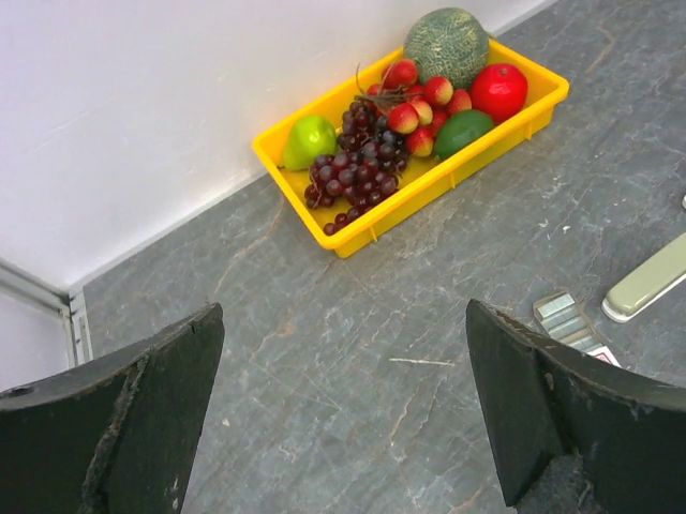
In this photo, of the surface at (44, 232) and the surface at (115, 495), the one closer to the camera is the surface at (115, 495).
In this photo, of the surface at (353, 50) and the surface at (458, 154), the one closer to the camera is the surface at (458, 154).
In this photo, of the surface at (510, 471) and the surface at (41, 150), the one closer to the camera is the surface at (510, 471).
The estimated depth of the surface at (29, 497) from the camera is 6.3 cm.
